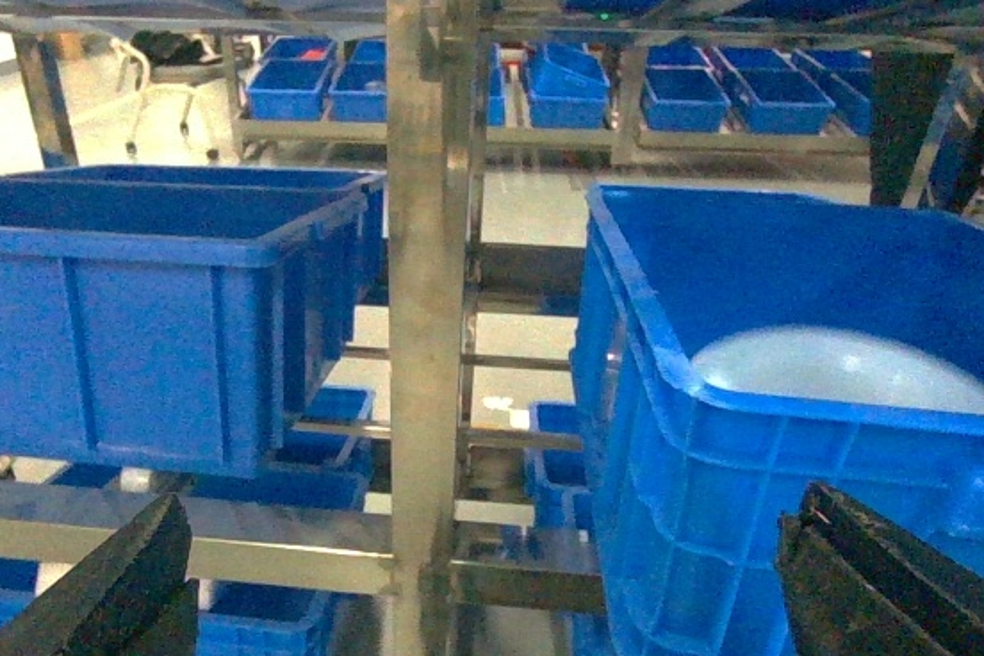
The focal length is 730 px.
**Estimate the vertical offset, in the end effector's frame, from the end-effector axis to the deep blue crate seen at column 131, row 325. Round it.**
6 inches down.

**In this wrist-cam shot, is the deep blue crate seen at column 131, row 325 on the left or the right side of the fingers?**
Left.

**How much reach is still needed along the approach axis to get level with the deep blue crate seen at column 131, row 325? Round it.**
Approx. 14 inches.

